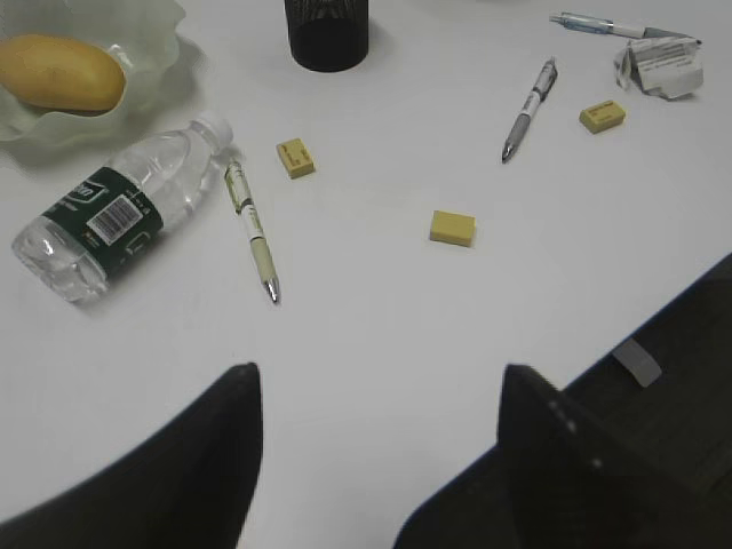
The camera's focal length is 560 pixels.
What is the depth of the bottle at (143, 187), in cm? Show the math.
Physical size ≈ 17.3 cm
Edge pixels: (42, 280), (219, 118)
Size in pixels = sqrt((219 - 42)^2 + (280 - 118)^2) = 240 px
Distance from the camera = focal length * physical size / size in pixels = 560 * 17.3 / 240 = 40.4 cm
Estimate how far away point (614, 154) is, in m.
0.471
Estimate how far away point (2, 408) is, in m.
0.349
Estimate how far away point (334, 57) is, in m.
0.528
